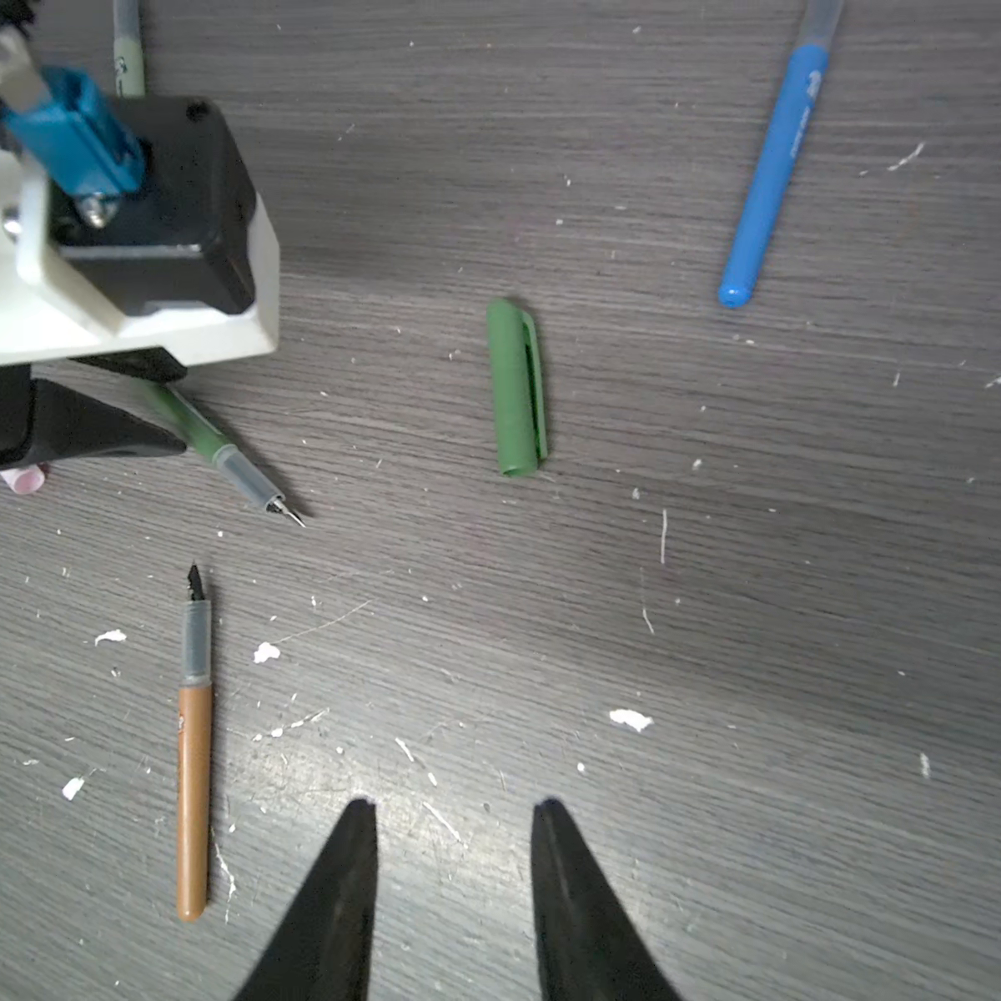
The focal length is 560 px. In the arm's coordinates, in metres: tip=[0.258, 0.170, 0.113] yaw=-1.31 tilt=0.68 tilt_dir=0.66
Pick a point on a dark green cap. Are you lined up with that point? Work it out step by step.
Dark green cap: pixel (512, 331)
Going straight down, the gripper lands at: (540, 708)
Gap right in the picture ≈ -0.006 m
Gap up in the picture ≈ 0.123 m
Picture right, in the arm's axes = (cos(yaw), sin(yaw)) = (cos(-1.31), sin(-1.31)) = (0.258, -0.966)
Picture up, in the arm's axes = (-sin(yaw), cos(yaw)) = (0.966, 0.258)
Move = gap right × picture right + gap up × picture up = -0.006 × (0.258, -0.966) + 0.123 × (0.966, 0.258) = (0.117, 0.038) m
Target = tip + move = (0.258, 0.170) + (0.117, 0.038) = (0.375, 0.208) m
Length of the move = √(0.117² + 0.038²) = 0.123 m
Lined up (within 0.02 m)? 0.123 ≥ 0.02, so no
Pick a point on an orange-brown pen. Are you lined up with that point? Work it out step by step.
Orange-brown pen: pixel (195, 717)
Going straight down, the gripper lands at: (540, 708)
Gap right in the picture ≈ -0.130 m
Gap up in the picture ≈ -0.007 m
Picture right, in the arm's axes = (cos(yaw), sin(yaw)) = (cos(-1.31), sin(-1.31)) = (0.258, -0.966)
Picture up, in the arm's axes = (-sin(yaw), cos(yaw)) = (0.966, 0.258)
Move = gap right × picture right + gap up × picture up = -0.130 × (0.258, -0.966) + (-0.007) × (0.966, 0.258) = (-0.040, 0.124) m
Target = tip + move = (0.258, 0.170) + (-0.040, 0.124) = (0.218, 0.294) m
Length of the move = √((-0.040)² + 0.124²) = 0.130 m
Lined up (within 0.02 m)? 0.130 ≥ 0.02, so no
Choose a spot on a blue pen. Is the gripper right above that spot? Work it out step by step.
Blue pen: pixel (807, 67)
Going straight down, the gripper lands at: (540, 708)
Gap right in the picture ≈ 0.093 m
Gap up in the picture ≈ 0.194 m
Picture right, in the arm's axes = (cos(yaw), sin(yaw)) = (cos(-1.31), sin(-1.31)) = (0.258, -0.966)
Picture up, in the arm's axes = (-sin(yaw), cos(yaw)) = (0.966, 0.258)
Move = gap right × picture right + gap up × picture up = 0.093 × (0.258, -0.966) + 0.194 × (0.966, 0.258) = (0.211, -0.040) m
Target = tip + move = (0.258, 0.170) + (0.211, -0.040) = (0.469, 0.130) m
Length of the move = √(0.211² + (-0.040)²) = 0.215 m
Lined up (within 0.02 m)? 0.215 ≥ 0.02, so no
